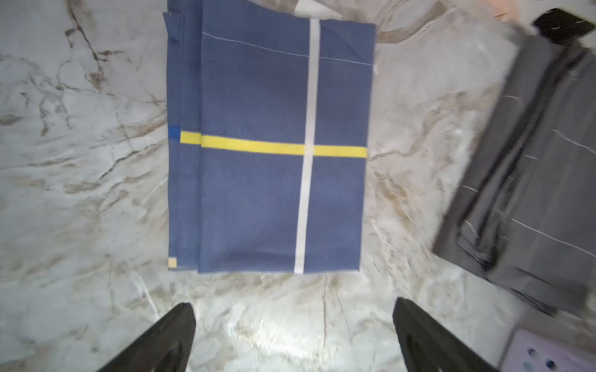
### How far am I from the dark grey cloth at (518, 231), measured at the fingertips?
Approximately 10.9 in.

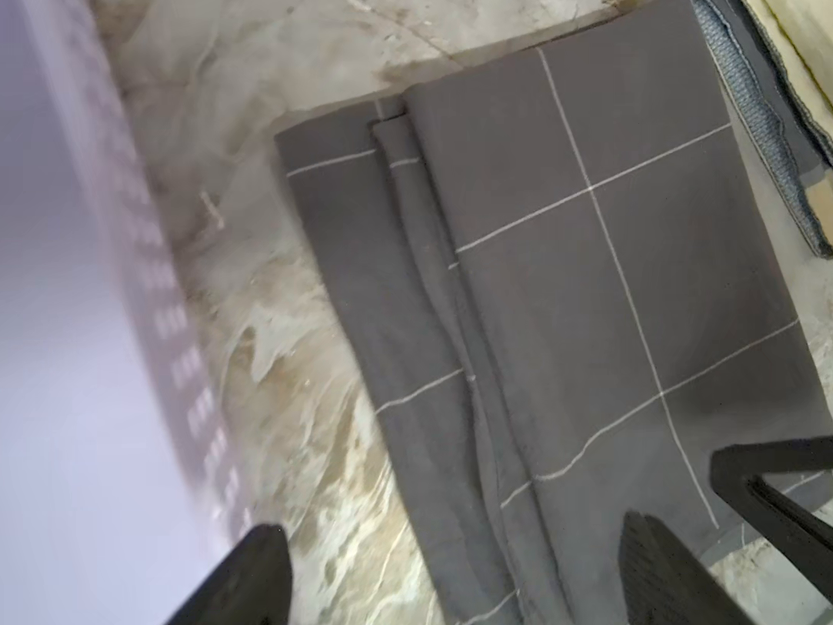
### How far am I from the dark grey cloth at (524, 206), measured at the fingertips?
Approximately 5.9 in.

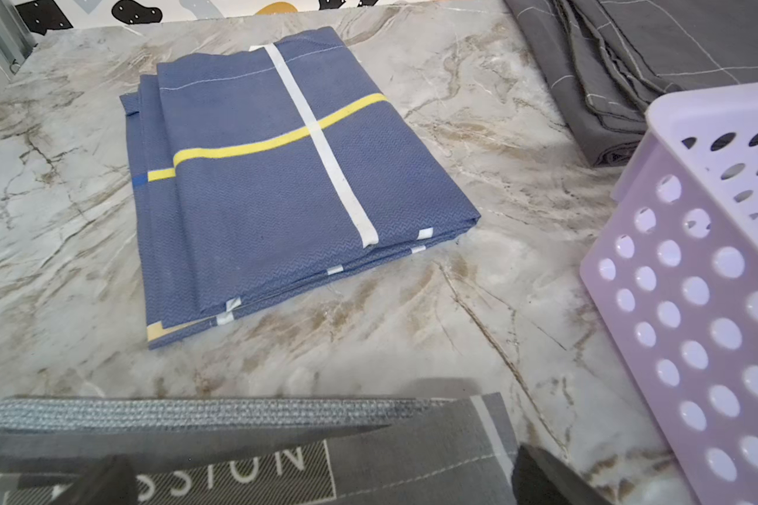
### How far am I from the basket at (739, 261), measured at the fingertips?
Approximately 5.2 in.

